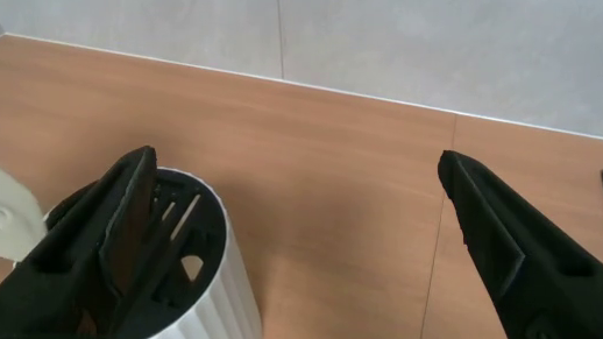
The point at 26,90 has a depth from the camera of 755 millimetres.
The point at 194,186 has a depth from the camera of 268 millimetres.
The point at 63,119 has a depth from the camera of 685 millimetres.
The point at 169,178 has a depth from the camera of 272 millimetres.
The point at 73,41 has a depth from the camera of 855 millimetres.
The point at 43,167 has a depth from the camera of 596 millimetres.
